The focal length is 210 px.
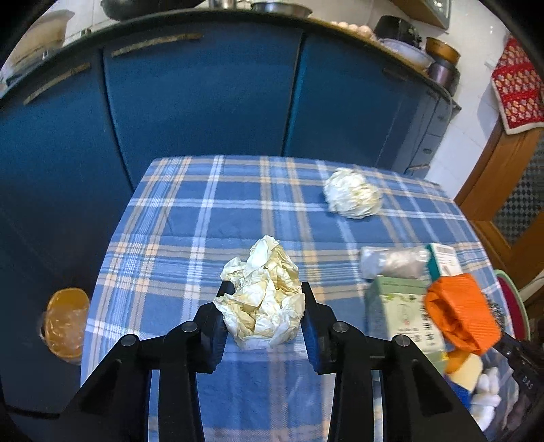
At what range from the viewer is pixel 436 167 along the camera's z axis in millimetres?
1040

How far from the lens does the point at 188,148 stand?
1.243 feet

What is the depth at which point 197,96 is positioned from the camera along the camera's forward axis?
12.04 inches

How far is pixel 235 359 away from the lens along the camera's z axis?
129 millimetres

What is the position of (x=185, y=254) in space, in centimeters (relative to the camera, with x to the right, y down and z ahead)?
(-7.4, 2.1, 18.0)

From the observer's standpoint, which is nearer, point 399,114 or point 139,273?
point 139,273

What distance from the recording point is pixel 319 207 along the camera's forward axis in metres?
0.24

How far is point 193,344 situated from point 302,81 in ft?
1.59

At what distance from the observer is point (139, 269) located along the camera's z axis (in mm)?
164

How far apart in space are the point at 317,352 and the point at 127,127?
413 millimetres

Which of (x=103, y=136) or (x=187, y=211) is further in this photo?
(x=103, y=136)

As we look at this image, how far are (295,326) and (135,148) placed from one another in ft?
1.31

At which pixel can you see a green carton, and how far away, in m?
(401, 313), 0.128 m

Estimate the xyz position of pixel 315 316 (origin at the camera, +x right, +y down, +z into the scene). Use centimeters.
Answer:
(2.1, 3.7, 8.4)

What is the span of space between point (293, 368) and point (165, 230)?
17.2 centimetres

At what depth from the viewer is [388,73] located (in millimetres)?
413

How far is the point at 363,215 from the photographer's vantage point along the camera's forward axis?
22.2cm

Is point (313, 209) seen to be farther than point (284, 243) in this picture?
Yes
